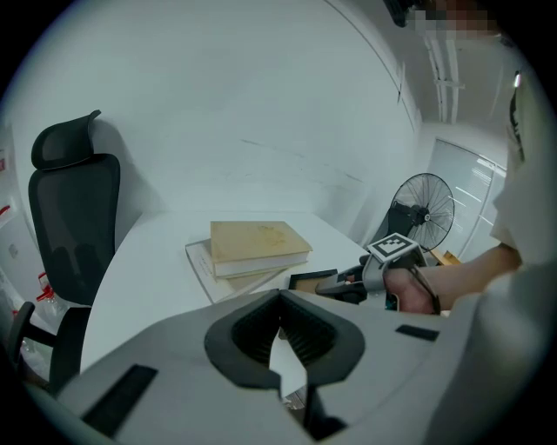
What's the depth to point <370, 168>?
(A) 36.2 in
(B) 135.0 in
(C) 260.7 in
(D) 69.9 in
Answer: A
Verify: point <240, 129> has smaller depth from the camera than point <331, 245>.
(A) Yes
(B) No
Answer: A
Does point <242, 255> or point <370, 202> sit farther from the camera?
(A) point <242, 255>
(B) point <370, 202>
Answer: B
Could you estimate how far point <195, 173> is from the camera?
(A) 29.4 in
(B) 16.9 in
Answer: B
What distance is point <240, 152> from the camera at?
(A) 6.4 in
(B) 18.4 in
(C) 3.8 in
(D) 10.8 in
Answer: B
